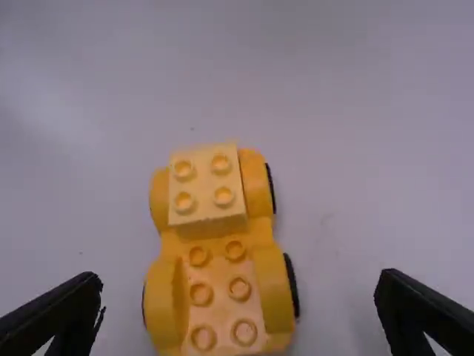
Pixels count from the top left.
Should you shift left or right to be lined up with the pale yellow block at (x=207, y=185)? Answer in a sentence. Relative to the gripper, the pale yellow block at (x=207, y=185) is on the left.
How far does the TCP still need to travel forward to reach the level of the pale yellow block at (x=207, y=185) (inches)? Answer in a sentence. Moving straight along its axis, the tool tip reaches the level of the pale yellow block at (x=207, y=185) after 1.6in.
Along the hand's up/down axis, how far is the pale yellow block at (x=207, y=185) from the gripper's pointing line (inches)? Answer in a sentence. The vertical component of the pale yellow block at (x=207, y=185)'s offset from the gripper axis, in the wrist image, is 0.7in up.
